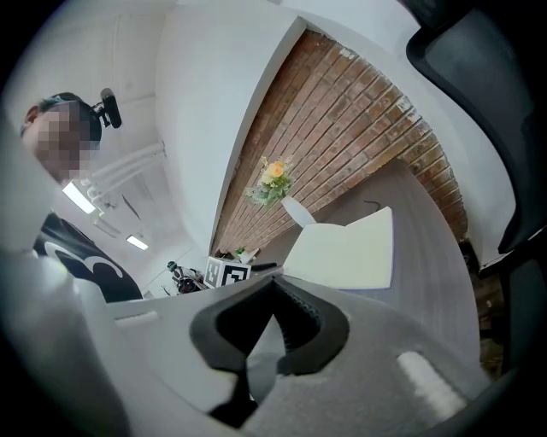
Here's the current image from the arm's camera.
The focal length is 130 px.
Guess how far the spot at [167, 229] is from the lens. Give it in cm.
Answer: Estimated at 369.8 cm.
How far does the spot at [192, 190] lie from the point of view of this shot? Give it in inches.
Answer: 61.8 in from the camera.
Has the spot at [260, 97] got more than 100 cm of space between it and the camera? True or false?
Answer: False
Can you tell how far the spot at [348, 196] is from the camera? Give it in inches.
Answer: It's about 22.3 in away.
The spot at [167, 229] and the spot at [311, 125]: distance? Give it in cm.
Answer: That's roughly 505.8 cm.
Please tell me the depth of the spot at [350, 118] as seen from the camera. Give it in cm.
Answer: 43.5 cm or so.
